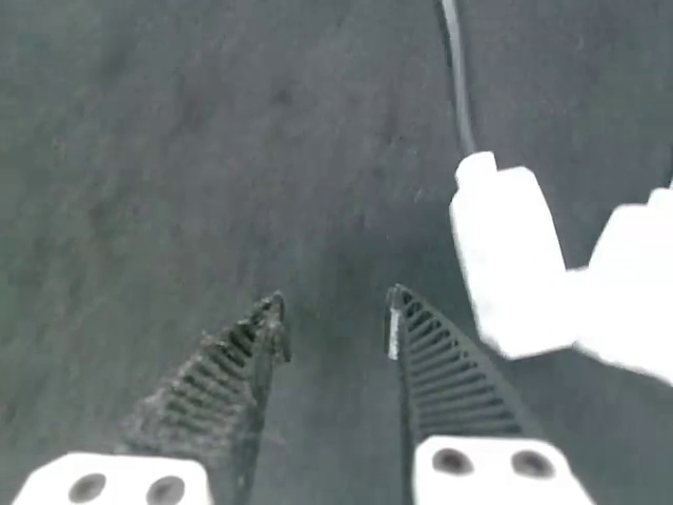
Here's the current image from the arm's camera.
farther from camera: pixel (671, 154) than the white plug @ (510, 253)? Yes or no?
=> Yes
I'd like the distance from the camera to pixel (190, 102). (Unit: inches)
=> Around 5.6 in.
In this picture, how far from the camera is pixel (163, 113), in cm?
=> 14.2 cm or so.
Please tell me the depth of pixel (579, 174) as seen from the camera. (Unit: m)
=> The depth is 0.159 m.
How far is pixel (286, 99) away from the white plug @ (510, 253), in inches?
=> 3.2 in
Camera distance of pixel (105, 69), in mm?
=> The depth is 140 mm.
